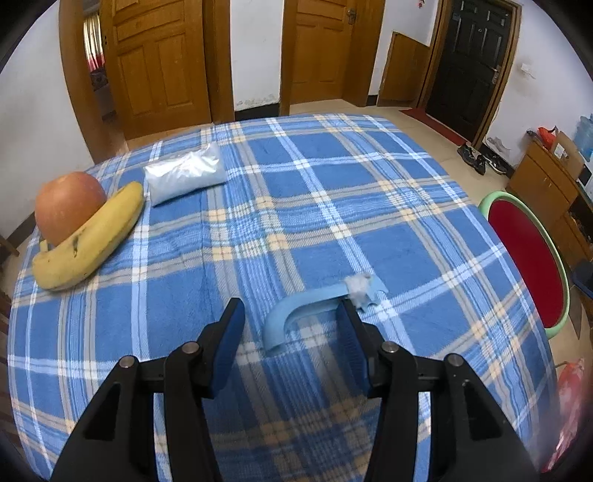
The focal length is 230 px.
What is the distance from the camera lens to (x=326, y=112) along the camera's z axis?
65.09 inches

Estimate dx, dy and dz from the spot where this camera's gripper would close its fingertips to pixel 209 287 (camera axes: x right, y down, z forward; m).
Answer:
(-0.051, -0.009, 0.001)

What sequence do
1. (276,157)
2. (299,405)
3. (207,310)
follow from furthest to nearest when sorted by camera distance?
(276,157), (207,310), (299,405)

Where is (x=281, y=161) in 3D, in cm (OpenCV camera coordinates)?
(-1.1, -8.0, 20.9)

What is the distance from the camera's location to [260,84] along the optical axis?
123.4 cm

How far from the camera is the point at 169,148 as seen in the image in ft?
0.74

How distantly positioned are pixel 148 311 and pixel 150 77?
175.9cm

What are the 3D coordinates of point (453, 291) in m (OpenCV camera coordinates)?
(0.118, 0.035, 0.136)

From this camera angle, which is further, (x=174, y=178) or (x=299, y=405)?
(x=174, y=178)

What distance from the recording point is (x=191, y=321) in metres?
0.12

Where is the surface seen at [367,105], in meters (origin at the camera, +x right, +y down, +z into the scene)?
(0.742, -1.395, 1.888)

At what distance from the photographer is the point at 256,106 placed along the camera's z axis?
4.433 ft

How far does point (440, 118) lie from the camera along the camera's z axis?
2.01m

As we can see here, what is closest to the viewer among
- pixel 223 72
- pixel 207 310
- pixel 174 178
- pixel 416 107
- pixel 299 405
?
pixel 299 405

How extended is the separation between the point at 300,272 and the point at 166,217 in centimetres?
11.5

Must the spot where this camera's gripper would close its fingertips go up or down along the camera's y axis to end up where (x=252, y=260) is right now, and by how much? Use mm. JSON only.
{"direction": "up", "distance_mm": 25}

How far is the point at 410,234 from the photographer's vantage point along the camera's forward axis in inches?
6.50

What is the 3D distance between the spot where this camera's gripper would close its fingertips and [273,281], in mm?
19

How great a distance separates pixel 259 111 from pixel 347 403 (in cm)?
167.6

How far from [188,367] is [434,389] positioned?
0.298 feet

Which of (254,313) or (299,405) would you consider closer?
(299,405)

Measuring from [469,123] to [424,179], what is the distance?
2.68 meters

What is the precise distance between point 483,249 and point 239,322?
21.7 cm

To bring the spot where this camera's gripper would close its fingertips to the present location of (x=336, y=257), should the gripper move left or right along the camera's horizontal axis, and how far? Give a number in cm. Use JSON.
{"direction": "right", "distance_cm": 2.8}

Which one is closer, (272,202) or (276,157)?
(272,202)

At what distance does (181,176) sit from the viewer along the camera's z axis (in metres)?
0.16

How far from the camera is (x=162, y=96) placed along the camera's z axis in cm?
117.0
